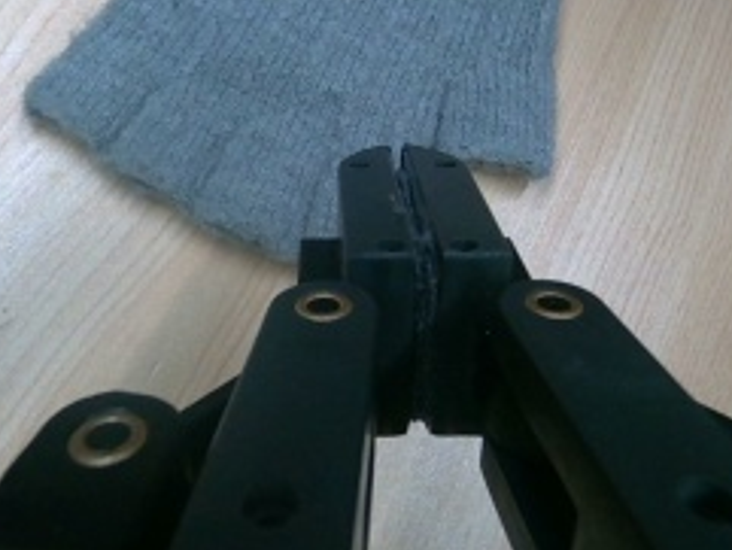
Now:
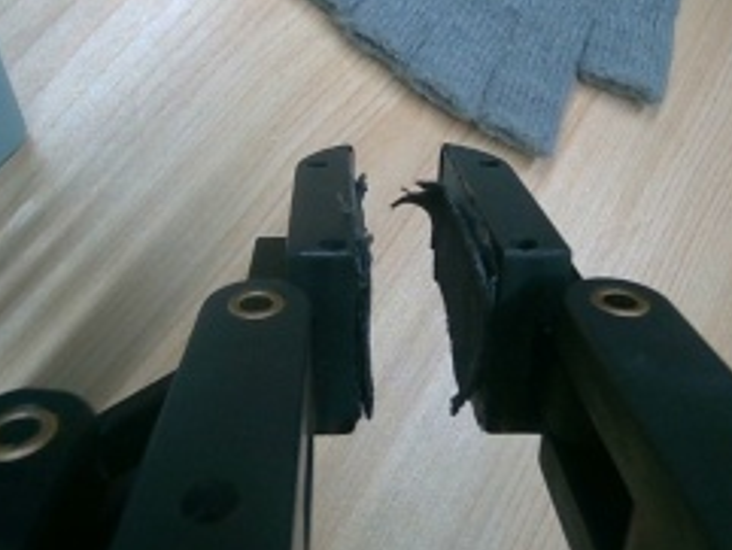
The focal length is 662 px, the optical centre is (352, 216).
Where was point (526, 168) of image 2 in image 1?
hidden
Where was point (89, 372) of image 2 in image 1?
out of view
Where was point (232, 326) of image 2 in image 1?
on the gripper
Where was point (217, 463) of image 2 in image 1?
on the gripper
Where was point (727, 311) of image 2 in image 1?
hidden
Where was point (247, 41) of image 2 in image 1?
out of view
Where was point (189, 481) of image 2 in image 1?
on the gripper
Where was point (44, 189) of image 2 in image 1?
out of view
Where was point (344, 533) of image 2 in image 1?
out of view
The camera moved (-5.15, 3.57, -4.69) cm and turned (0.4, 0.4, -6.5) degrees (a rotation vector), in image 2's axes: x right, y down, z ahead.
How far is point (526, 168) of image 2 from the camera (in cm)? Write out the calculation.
Match in image 1: hidden, so can't triangulate
Estimated depth: about 19.4 cm
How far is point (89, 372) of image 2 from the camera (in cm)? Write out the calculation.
Match in image 1: out of view, so can't triangulate
Estimated depth: about 14.9 cm
